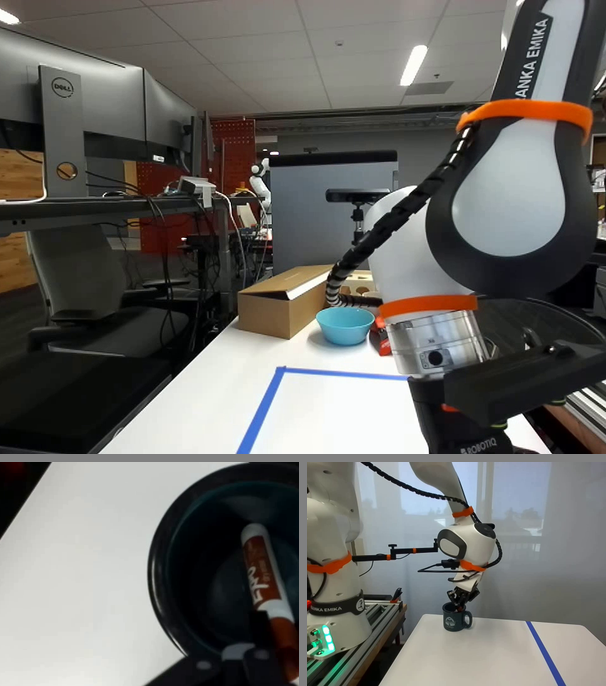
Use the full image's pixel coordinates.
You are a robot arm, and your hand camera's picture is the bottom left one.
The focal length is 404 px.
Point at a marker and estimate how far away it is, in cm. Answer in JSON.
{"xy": [261, 566], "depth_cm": 20.5}
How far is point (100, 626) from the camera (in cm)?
27.6
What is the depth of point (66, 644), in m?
0.275
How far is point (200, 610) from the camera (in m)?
0.246
